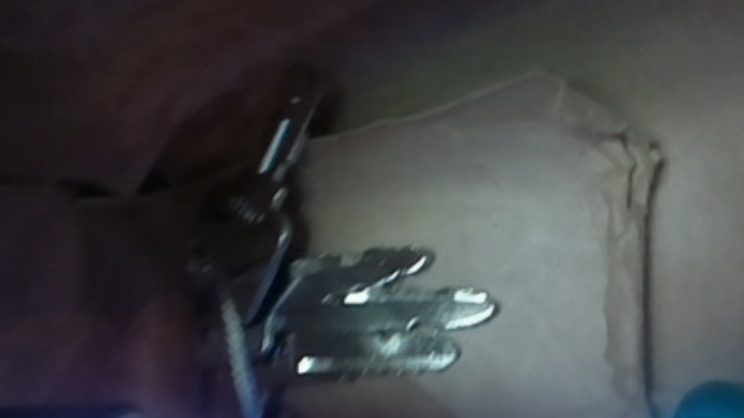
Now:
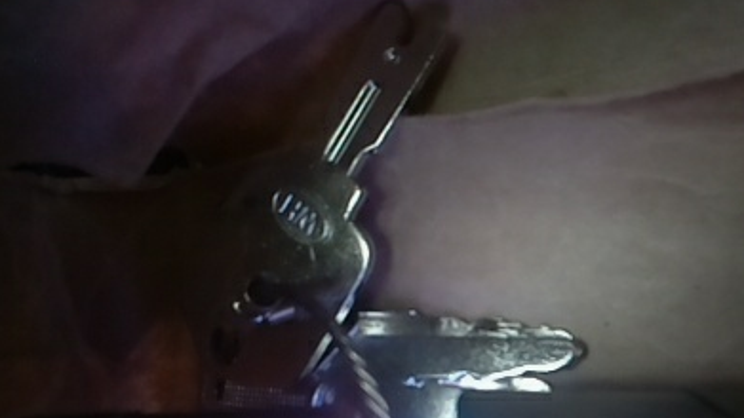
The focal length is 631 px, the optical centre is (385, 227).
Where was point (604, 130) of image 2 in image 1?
[434, 134]
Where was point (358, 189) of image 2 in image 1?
[281, 188]
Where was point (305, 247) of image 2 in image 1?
[248, 231]
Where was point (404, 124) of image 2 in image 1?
[310, 143]
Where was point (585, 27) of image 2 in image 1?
[418, 72]
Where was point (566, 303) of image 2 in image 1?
[421, 247]
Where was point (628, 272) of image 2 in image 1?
[456, 221]
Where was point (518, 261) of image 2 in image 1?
[391, 224]
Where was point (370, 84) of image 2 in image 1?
[285, 119]
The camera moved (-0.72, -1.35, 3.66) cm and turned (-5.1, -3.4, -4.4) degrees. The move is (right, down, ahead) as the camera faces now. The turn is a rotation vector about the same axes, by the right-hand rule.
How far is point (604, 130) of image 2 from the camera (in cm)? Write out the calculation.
In image 1: (434, 134)
Lens distortion: small
With the camera's turn undone = (434, 134) rotated by (5.1, 3.4, 4.4) degrees = (482, 81)
Disparity in x = 482 − 604 = -122 px
Pixels from centre = 482 − 385 = 97 px
Depth = (focal length × move right − pixels from centre × move ahead) / disparity = (631 × (-0.72) − 97 × 3.66) / (-122) = (-454.32 − 355.02) / (-122) = -809.34 / (-122) = 6.6 cm
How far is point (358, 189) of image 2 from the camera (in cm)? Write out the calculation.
In image 1: (281, 188)
Lens distortion: small
With the camera's turn undone = (281, 188) rotated by (5.1, 3.4, 4.4) degrees = (324, 125)
Disparity in y = 125 − 189 = -64 px
Pixels from centre = 125 − 227 = -102 px
Depth = (focal length × move down − pixels from centre × move ahead) / disparity = (631 × (-1.35) − (-102) × 3.66) / (-64) = (-851.85 − (-373.32)) / (-64) = -478.53 / (-64) = 7.5 cm
